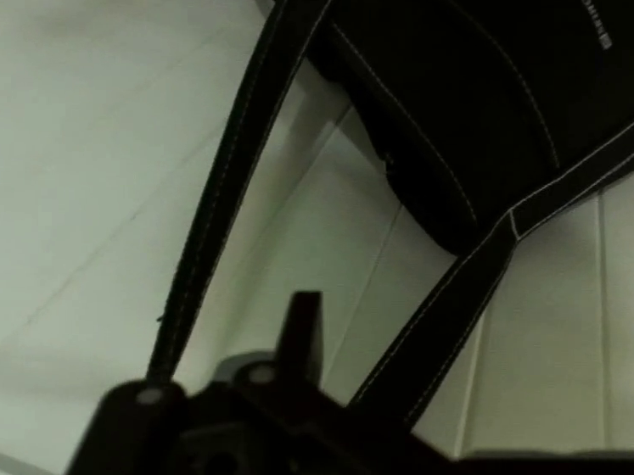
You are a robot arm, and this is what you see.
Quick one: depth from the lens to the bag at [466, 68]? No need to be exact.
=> 42 cm
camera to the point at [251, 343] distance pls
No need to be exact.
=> 38 cm
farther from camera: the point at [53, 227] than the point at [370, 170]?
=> no
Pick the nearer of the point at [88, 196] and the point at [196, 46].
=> the point at [88, 196]
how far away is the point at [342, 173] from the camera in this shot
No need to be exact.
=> 52 cm
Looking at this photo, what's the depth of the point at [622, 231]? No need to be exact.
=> 52 cm
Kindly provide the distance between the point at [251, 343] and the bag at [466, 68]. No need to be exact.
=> 23 cm
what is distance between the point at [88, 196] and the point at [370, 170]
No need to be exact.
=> 22 cm
